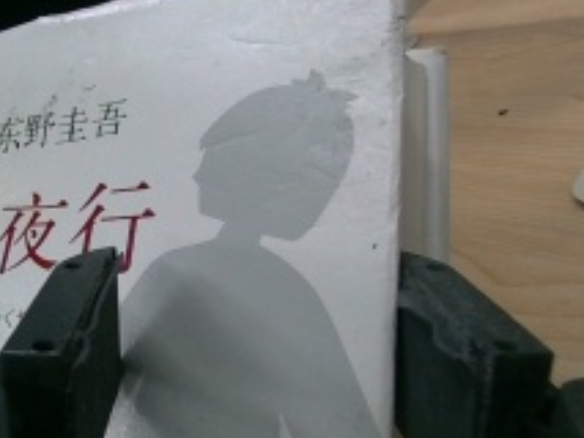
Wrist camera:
What is the true 3D distance from the spot at [4, 217] to the spot at [256, 329]?
approx. 2.7 inches
The spot at [579, 168] and the spot at [149, 223]: which is further from the camera?
the spot at [579, 168]
what is distance of the spot at [486, 242] to the camera
approx. 9.1 inches
Okay, the spot at [560, 17] versus the spot at [426, 108]: which one's closer to the camera?
the spot at [426, 108]
What distance is the spot at [4, 217] from the camera at?
approx. 4.9 inches
The spot at [256, 329] — depth?
approx. 3.6 inches
